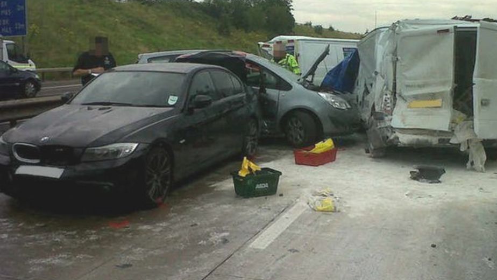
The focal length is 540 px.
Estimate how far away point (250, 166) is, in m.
6.395
